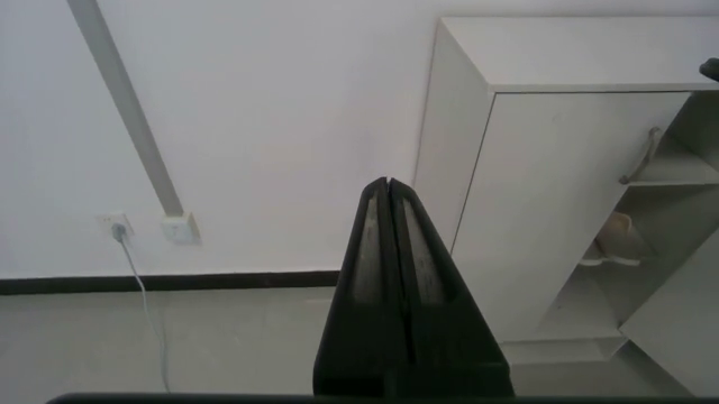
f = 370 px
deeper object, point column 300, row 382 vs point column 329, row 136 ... point column 300, row 382
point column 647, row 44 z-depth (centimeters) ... 47
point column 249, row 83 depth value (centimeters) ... 63
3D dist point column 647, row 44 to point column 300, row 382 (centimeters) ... 90
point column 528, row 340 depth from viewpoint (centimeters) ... 91
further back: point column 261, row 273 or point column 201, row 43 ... point column 261, row 273
